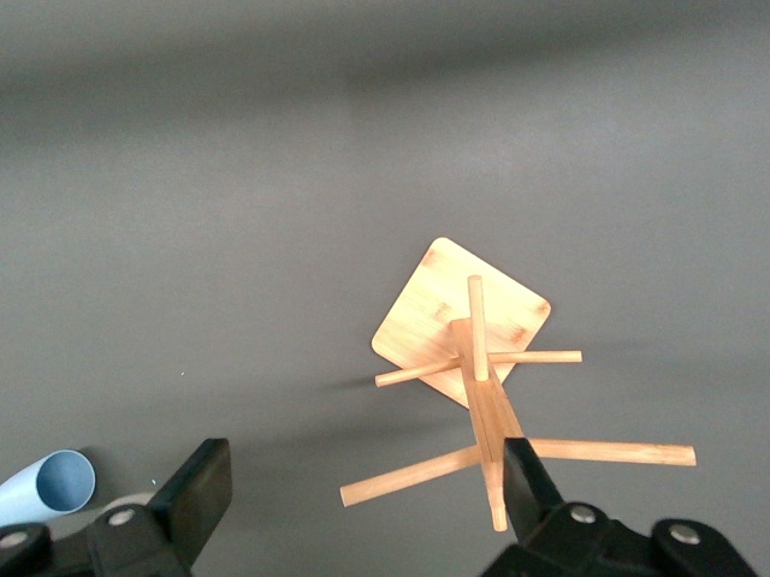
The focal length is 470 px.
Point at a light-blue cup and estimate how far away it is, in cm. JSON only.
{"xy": [54, 487], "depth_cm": 61.0}
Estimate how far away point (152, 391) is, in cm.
60.9
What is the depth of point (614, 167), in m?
0.529
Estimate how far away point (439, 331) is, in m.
0.557
